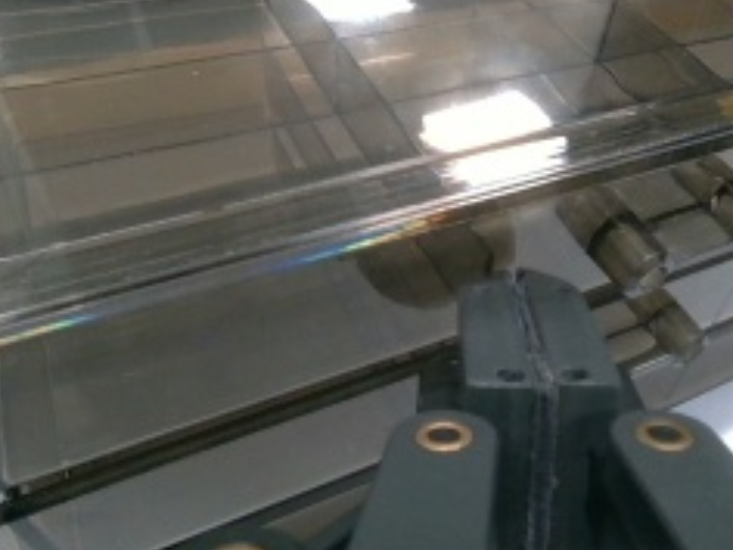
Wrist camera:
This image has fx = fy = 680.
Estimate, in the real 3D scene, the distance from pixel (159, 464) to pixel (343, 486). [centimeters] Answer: 4.1 centimeters
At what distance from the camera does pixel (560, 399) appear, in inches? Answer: 3.0 inches
